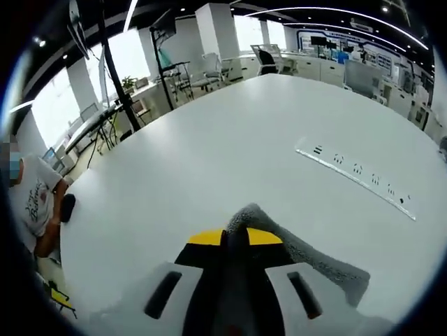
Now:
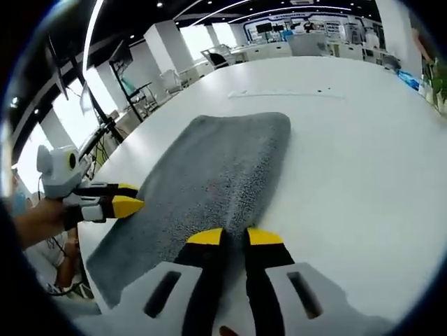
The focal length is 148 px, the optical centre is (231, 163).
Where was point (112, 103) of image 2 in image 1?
[146, 69]
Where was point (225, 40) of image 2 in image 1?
[276, 40]
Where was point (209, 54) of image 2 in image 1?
[258, 50]
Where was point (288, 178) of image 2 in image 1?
out of view
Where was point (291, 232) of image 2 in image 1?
out of view
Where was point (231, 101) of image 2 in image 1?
[300, 163]
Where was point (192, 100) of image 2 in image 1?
[236, 117]
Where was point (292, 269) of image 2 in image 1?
on the gripper
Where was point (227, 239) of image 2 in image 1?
on the gripper
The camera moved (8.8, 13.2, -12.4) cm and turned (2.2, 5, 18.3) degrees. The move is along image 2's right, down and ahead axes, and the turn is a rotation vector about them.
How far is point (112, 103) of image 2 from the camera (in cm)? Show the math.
Same point in image 1: (146, 69)
Lens distortion: too large to triangulate
Depth ≈ 306.2 cm
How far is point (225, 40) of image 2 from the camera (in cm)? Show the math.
Same point in image 1: (276, 40)
Lens distortion: too large to triangulate
Depth ≈ 457.8 cm
